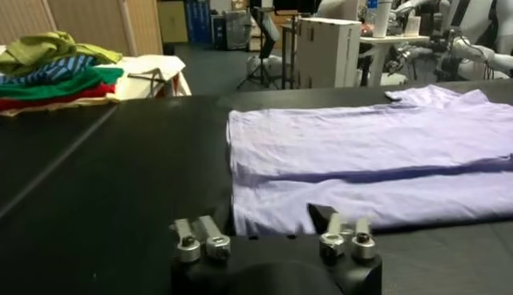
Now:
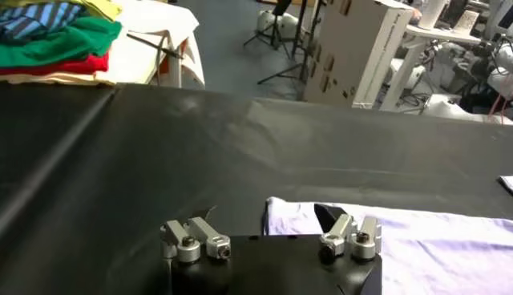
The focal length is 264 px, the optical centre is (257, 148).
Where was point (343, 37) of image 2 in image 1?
[314, 59]
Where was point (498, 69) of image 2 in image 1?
[463, 60]
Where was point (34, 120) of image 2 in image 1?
[67, 124]
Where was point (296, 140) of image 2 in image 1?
[248, 109]
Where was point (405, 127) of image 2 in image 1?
[335, 92]
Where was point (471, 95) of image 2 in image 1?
hidden
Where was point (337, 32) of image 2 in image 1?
[309, 56]
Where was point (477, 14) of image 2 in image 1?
[419, 18]
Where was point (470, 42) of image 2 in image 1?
[422, 40]
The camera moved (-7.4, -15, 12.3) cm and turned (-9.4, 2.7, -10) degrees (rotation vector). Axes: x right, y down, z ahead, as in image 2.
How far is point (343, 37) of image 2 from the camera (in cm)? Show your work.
Match in image 1: (314, 59)
Lens distortion: small
Corrected for the turn = (314, 59) rotated by (9.4, -2.7, 10) degrees = (324, 20)
Shift in x = 324 − 343 = -19 px
Pixels from centre = 324 − 257 = 67 px
Depth = (focal length × move right − pixels from centre × move ahead) ÷ shift = (264 × (-7.4) − 67 × 12.3) ÷ (-19) = (-1953.6 − 824.1) ÷ (-19) = -2777.7 ÷ (-19) = 146.2 cm
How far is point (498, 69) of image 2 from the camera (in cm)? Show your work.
Match in image 1: (463, 60)
Lens distortion: small
Corrected for the turn = (463, 60) rotated by (9.4, -2.7, 10) degrees = (471, 51)
Shift in x = 471 − 498 = -27 px
Pixels from centre = 471 − 257 = 214 px
Depth = (focal length × move right − pixels from centre × move ahead) ÷ shift = (264 × (-7.4) − 214 × 12.3) ÷ (-27) = (-1953.6 − 2632.2) ÷ (-27) = -4585.8 ÷ (-27) = 169.8 cm
